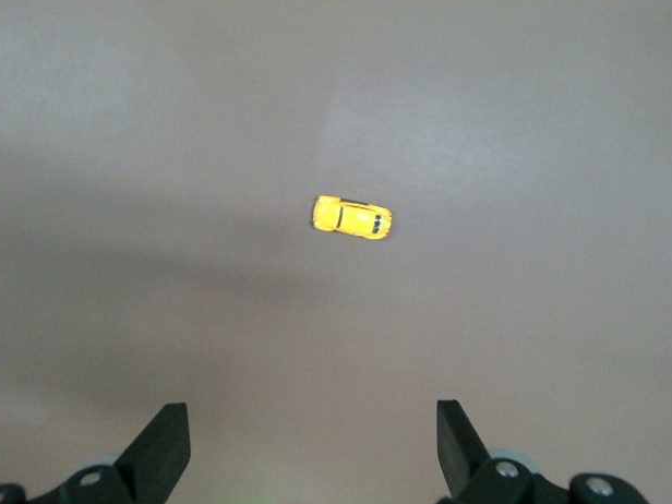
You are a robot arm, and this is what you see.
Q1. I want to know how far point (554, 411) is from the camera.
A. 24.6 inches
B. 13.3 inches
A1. A

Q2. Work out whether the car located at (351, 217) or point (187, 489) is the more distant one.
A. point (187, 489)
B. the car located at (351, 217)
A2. A

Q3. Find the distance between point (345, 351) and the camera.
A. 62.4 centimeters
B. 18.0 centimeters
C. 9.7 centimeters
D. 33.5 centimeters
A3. A

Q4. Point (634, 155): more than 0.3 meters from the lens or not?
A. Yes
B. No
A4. A

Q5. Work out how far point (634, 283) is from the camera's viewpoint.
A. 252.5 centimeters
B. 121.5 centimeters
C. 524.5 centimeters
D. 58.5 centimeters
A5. D

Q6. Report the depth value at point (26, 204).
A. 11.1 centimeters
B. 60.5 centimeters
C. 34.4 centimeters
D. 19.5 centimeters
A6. B

